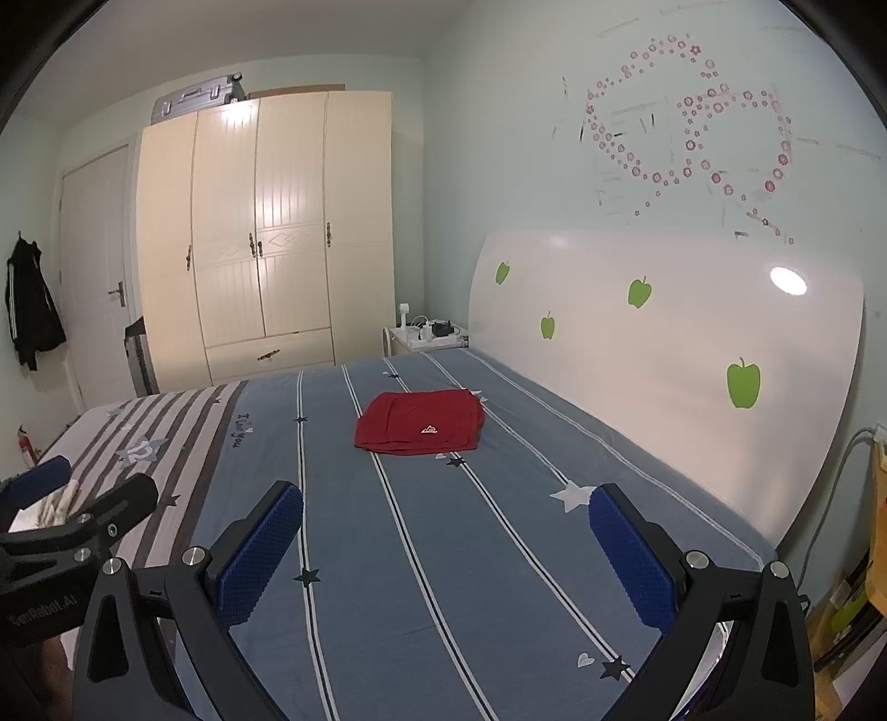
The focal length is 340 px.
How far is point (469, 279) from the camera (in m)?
1.814
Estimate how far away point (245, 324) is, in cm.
166.6
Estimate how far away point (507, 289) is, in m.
1.323
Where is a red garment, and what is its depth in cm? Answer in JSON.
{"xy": [420, 422], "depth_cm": 91.0}
